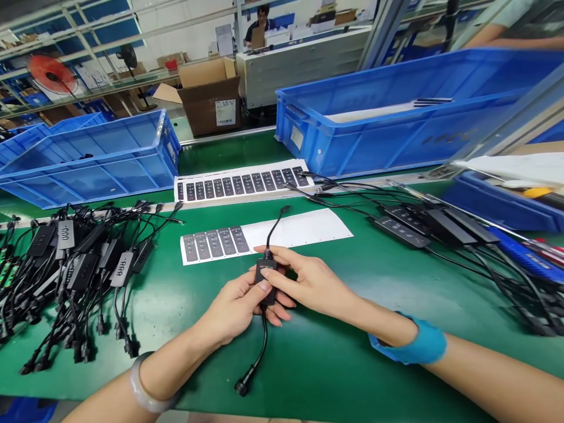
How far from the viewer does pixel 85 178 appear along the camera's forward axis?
342 mm

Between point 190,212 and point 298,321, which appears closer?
point 298,321

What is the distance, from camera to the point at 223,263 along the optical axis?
0.323 m

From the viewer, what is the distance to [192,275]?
0.981 ft

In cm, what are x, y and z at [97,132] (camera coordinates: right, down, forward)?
(-62.2, -37.9, 47.2)

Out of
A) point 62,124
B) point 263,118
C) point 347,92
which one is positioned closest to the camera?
point 347,92

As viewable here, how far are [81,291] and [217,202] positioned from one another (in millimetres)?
348

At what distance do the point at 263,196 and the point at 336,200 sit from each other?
0.144 metres

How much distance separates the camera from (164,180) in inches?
17.26

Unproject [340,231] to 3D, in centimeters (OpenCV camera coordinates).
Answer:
(9.4, 4.8, 40.0)

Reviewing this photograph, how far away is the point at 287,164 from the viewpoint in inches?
20.17

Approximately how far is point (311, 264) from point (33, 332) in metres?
0.477

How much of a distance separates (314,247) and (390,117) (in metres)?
0.315

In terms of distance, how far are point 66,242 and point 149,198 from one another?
300mm

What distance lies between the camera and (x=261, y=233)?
36.4cm

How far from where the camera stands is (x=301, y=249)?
36.8cm

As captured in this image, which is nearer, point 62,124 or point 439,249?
point 439,249

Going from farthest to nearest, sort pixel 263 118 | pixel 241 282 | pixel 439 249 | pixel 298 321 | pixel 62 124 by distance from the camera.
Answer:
pixel 62 124 > pixel 263 118 > pixel 439 249 > pixel 298 321 > pixel 241 282

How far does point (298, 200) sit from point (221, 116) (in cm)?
55.9

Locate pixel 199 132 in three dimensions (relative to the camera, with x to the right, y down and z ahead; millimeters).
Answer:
(-318, -428, 695)

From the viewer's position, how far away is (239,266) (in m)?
0.323

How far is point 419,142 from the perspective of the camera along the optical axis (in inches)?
19.68
